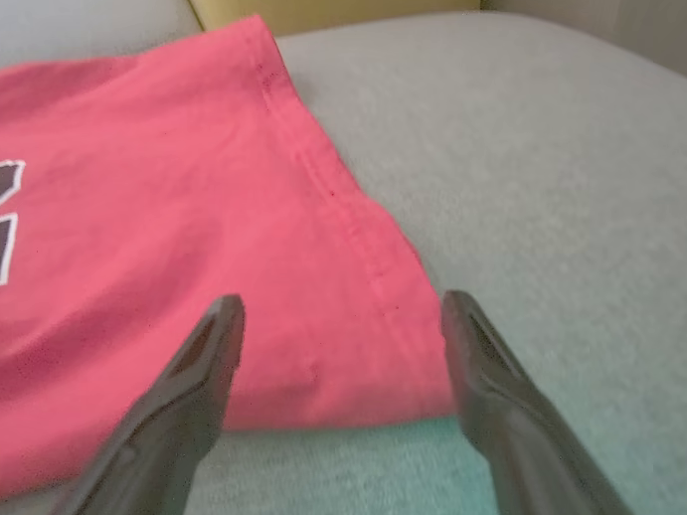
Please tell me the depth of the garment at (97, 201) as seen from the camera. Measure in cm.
20.5
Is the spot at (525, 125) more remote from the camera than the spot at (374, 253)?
yes
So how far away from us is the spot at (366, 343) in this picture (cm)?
14.4
